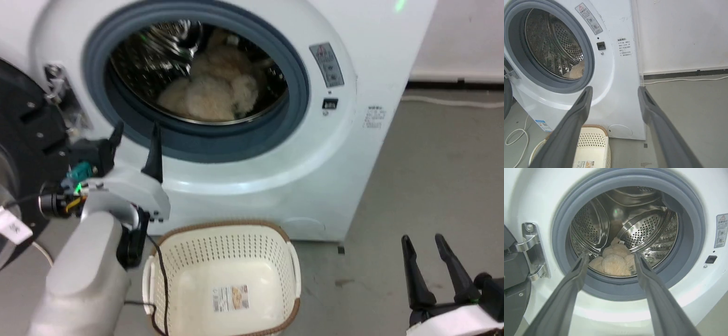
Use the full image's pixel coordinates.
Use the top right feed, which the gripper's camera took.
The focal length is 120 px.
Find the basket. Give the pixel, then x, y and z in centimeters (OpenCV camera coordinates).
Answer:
(596, 140), at (-9.5, 27.0, 54.7)

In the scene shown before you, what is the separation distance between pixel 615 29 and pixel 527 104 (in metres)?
0.575

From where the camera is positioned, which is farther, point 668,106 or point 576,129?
point 668,106

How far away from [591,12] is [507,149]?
948 mm

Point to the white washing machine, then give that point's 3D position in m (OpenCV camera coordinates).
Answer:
(617,77), at (0.004, -0.022, 0.352)

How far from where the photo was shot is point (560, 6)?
0.282 metres

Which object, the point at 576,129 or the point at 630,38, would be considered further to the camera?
the point at 630,38

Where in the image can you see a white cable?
(696, 79)

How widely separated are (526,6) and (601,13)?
0.729 feet

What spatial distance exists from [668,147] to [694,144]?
1.951 ft

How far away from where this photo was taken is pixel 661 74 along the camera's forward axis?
0.902 m

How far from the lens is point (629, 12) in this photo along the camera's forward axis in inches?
9.81

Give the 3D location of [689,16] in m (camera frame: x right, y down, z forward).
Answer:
(0.427, -0.396, 0.658)

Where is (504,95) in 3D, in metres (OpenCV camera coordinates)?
(-0.456, 0.046, 0.435)

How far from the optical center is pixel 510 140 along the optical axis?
729mm

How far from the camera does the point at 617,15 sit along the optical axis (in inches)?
10.09

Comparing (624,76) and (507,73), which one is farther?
(507,73)

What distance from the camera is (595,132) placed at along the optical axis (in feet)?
1.707

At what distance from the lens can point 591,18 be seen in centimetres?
28.6

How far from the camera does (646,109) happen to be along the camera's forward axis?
0.286 ft
